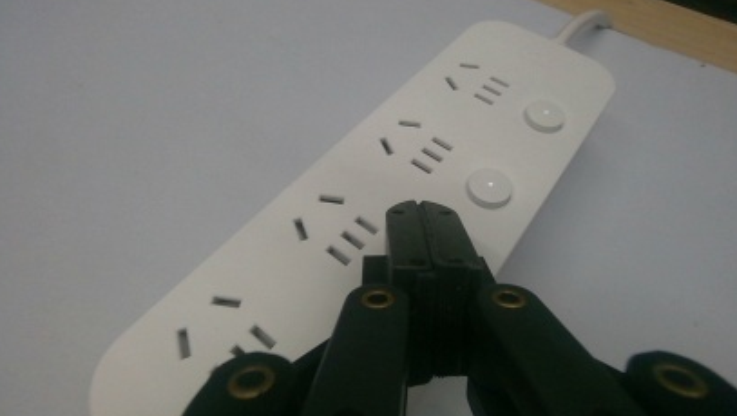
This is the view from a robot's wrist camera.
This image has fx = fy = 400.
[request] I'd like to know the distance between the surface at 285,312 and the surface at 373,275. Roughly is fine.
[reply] about 3 centimetres
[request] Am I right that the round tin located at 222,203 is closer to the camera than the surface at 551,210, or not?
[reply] This image doesn't seem to have a round tin in it.
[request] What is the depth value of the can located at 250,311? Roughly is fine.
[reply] There isn't a can in this view.
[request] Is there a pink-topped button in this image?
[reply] no
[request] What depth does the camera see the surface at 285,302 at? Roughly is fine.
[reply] about 11 centimetres
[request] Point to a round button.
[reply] 488,185
